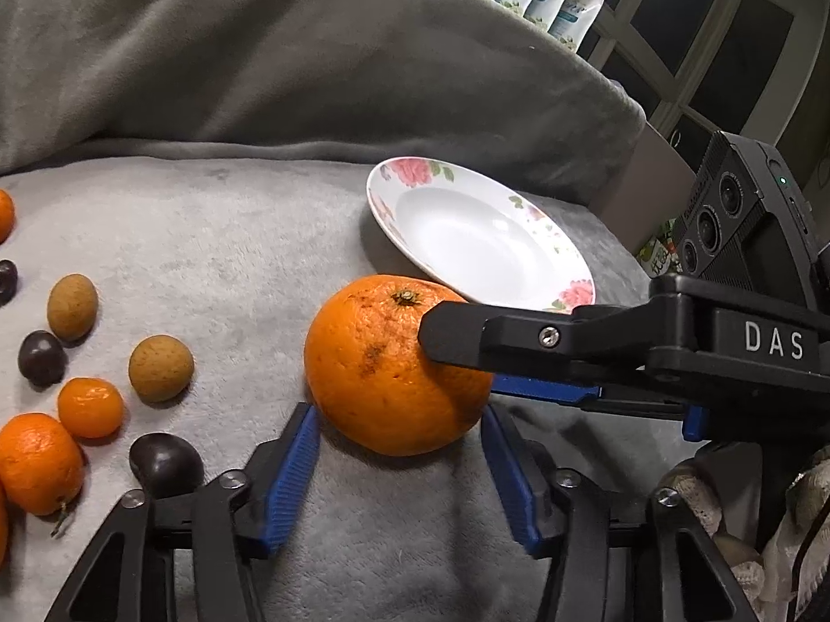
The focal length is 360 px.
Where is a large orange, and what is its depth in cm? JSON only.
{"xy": [390, 363], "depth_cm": 10.8}
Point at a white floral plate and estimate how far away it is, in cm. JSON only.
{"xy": [483, 234], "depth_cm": 27.7}
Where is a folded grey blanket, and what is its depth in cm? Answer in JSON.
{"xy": [261, 49], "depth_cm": 19.8}
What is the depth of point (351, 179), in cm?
27.2
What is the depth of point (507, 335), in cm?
8.6
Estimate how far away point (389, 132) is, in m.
0.303
